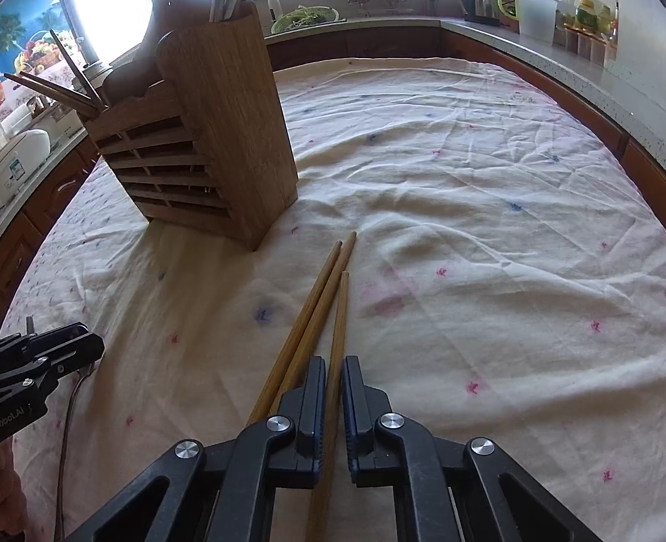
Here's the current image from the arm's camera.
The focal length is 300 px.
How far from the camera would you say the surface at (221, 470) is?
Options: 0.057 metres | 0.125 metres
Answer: 0.057 metres
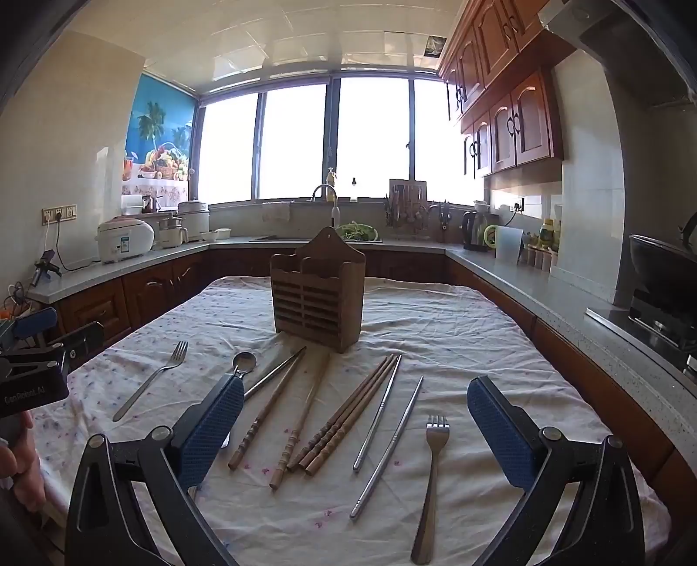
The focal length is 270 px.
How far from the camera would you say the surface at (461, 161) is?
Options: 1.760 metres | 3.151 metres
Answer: 1.760 metres
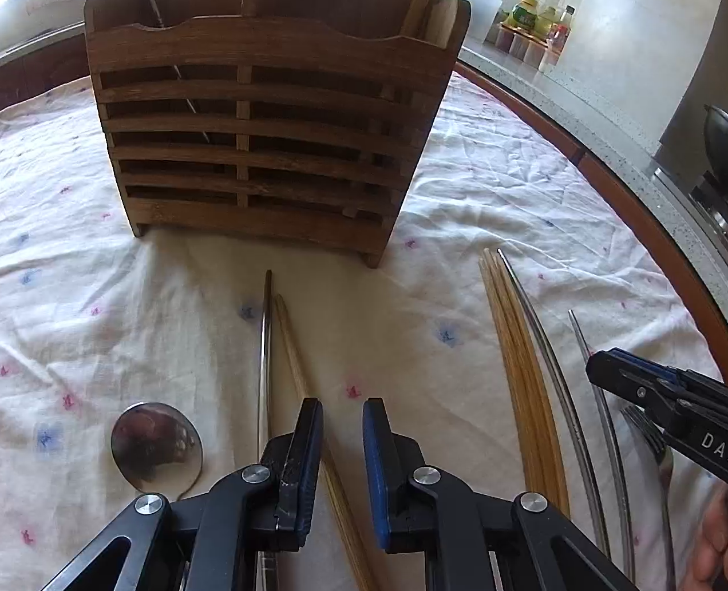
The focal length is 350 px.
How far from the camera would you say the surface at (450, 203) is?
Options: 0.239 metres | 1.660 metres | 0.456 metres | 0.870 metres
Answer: 0.239 metres
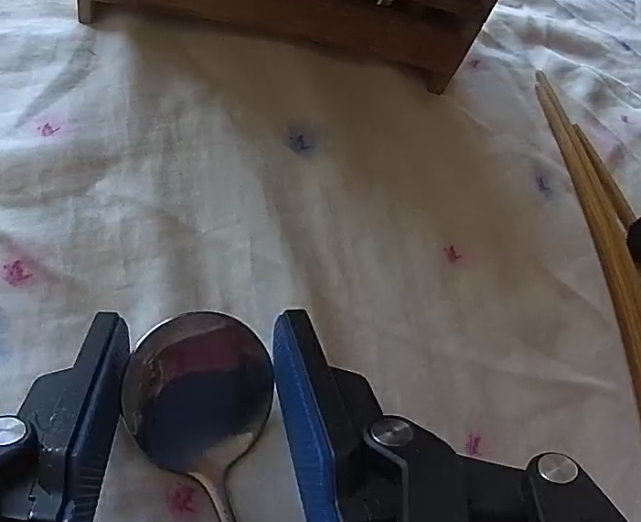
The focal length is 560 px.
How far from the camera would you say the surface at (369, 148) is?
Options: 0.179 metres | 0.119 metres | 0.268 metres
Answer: 0.179 metres
